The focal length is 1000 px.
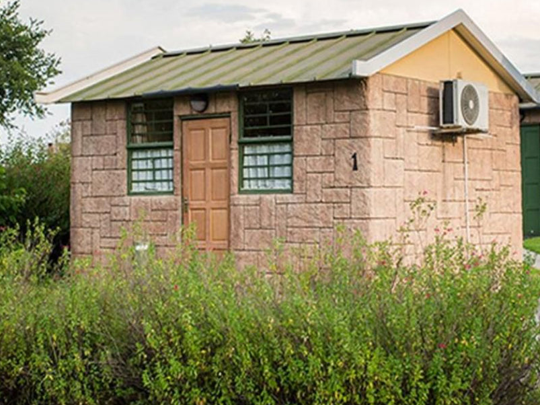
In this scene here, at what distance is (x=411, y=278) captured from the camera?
6137mm

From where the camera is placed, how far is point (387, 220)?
1203cm

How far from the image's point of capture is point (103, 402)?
6.48 metres

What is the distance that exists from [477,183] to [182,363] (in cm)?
876

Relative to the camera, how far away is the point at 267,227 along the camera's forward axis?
12.7m

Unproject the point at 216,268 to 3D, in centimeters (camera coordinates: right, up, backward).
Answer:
(-37, -46, -706)

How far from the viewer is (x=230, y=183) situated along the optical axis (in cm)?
1308

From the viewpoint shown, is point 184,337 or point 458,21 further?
point 458,21

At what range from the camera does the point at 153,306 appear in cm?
633

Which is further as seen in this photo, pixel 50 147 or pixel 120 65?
pixel 50 147

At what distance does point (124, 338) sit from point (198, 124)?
7.37m

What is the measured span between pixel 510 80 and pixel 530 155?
669cm

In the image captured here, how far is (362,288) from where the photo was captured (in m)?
6.29

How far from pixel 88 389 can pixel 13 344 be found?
681 mm

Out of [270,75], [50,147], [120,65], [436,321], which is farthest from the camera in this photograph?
[50,147]

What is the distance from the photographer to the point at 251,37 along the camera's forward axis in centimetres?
3187

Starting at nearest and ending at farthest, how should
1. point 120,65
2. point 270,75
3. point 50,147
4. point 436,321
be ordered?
point 436,321, point 270,75, point 120,65, point 50,147

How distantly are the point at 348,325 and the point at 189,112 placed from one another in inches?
328

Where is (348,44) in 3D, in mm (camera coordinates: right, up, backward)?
(1059, 2123, -13405)

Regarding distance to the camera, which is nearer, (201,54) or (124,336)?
(124,336)

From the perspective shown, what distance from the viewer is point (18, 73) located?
133 feet

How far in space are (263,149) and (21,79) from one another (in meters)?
29.9

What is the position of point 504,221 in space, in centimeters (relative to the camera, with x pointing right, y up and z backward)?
(339, -28, -1451)
